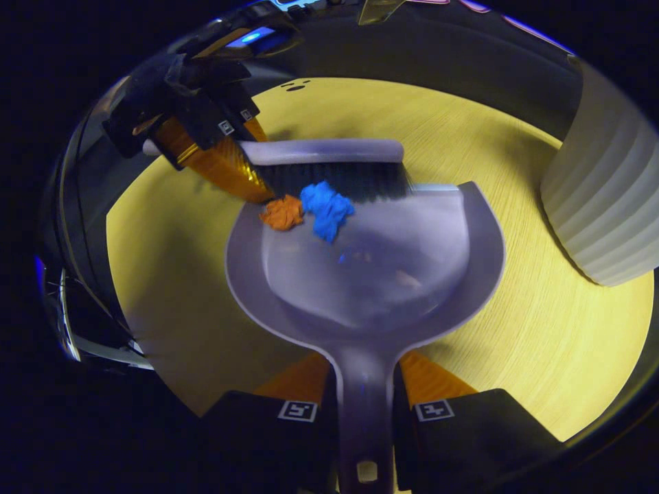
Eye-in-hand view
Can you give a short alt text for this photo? A robot's grippers use a brush and dustpan to sweep up crumpled scraps on a round table.
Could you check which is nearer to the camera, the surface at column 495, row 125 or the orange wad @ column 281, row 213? Weighing the surface at column 495, row 125 against the orange wad @ column 281, row 213 for camera distance, the nearer is the orange wad @ column 281, row 213.
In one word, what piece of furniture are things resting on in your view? Table
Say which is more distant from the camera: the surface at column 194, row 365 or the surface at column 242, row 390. Between the surface at column 242, row 390 and the surface at column 194, row 365, the one that lies farther from the camera is the surface at column 194, row 365.
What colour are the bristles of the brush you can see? The brush's bristles are black.
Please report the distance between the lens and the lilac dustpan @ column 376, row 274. In this image, the depth of the lilac dustpan @ column 376, row 274 is roughly 168 mm.
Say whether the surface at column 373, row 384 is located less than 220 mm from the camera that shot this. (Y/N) Y
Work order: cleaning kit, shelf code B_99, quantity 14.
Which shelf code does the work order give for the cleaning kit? Shelf code B_99.
